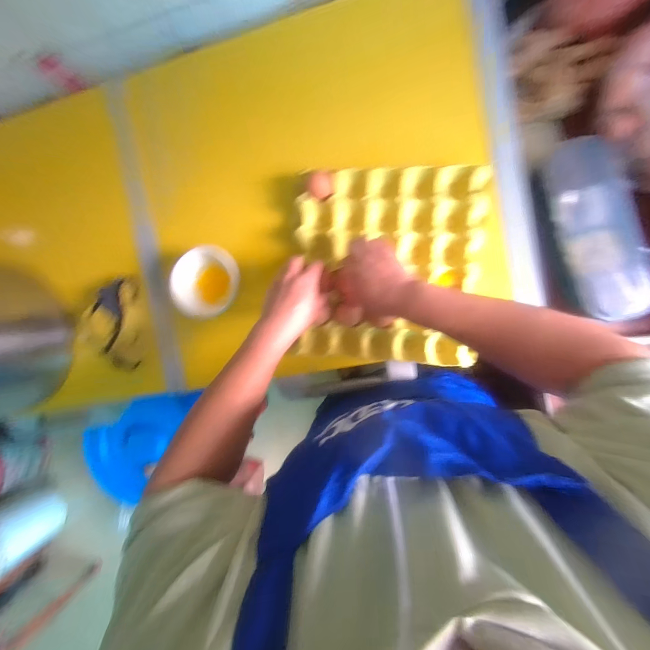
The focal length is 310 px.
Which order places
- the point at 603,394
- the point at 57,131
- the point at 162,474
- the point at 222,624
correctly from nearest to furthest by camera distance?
the point at 222,624 → the point at 603,394 → the point at 162,474 → the point at 57,131

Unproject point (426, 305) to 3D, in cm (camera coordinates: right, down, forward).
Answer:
(12.0, -2.3, 36.3)

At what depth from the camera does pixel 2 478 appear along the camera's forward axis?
152.0cm

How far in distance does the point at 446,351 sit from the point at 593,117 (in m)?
0.419

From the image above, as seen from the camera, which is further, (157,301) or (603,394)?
(157,301)

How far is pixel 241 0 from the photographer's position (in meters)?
0.500

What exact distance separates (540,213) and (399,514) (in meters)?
0.478

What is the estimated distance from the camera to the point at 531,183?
0.461m

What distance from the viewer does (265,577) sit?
0.197 m

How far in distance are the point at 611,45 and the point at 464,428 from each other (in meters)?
0.573

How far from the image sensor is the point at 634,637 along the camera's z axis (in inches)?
5.48

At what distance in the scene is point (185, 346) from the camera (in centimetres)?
58.7

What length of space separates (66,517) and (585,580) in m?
2.445

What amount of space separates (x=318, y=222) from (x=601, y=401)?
0.403 metres

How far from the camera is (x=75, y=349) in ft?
1.958

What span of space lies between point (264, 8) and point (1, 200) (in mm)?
622

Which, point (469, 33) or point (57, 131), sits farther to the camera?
point (57, 131)

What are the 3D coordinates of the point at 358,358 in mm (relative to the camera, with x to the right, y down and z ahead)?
(54, 55, 499)

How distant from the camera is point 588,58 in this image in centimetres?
44.1

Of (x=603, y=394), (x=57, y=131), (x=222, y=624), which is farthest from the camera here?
(x=57, y=131)

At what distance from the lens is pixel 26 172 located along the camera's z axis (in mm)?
630

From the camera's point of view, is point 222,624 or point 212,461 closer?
point 222,624

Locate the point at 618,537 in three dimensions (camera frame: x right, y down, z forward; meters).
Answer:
(0.160, 0.116, 0.167)
